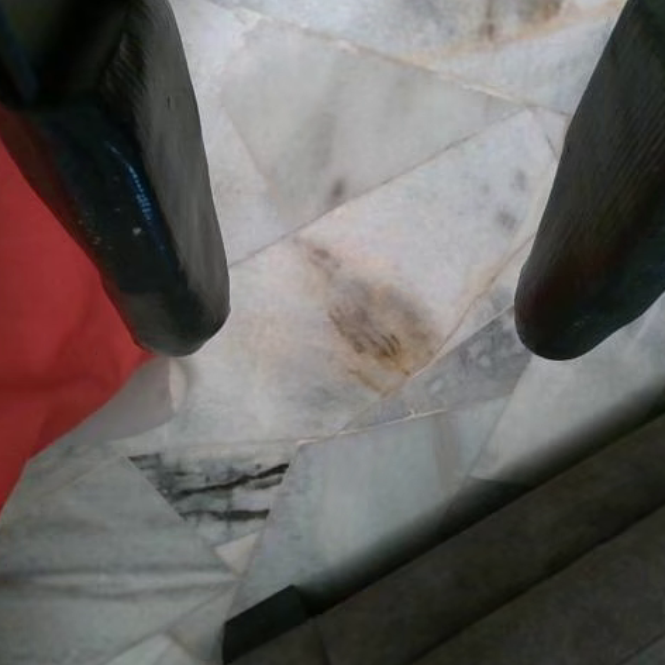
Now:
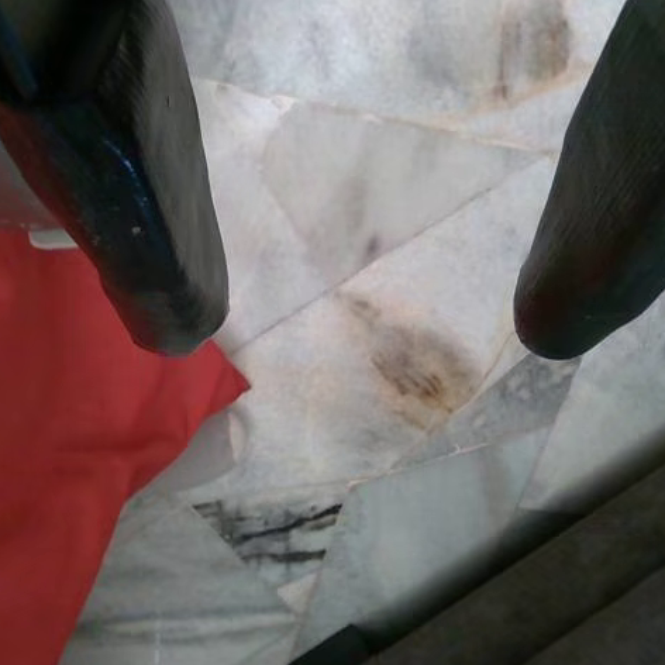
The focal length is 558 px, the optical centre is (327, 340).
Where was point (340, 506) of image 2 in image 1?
[286, 465]
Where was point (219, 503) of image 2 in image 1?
[157, 456]
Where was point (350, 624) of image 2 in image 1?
[290, 585]
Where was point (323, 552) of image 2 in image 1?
[266, 512]
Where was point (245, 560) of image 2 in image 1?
[184, 516]
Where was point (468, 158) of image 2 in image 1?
[446, 102]
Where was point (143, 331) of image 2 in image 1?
on the gripper
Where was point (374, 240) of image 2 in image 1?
[339, 183]
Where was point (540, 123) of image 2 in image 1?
[525, 71]
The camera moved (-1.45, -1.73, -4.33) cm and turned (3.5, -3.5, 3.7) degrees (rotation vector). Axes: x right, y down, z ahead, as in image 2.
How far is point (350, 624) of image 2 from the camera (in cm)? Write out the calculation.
Same point in image 1: (290, 585)
Lens distortion: small
Corrected for the turn = (290, 585) rotated by (-3.5, 3.5, -3.7) degrees = (341, 627)
Disparity in x = 341 - 350 = -9 px, too small to triangulate
Depth by eye: about 87.5 cm
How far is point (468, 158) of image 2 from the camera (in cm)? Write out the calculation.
Same point in image 1: (446, 102)
Lens distortion: small
Corrected for the turn = (446, 102) rotated by (-3.5, 3.5, -3.7) degrees = (464, 130)
Disparity in y = 130 - 158 = -28 px
Pixels from centre = 130 - 340 = -210 px
Depth = (focal length * move down - pixels from centre * move ahead) / disparity = (558 * (-1.73) - (-210) * (-4.33)) / (-28) = (-965.34 - 909.3) / (-28) = -1874.64 / (-28) = 67.0 cm
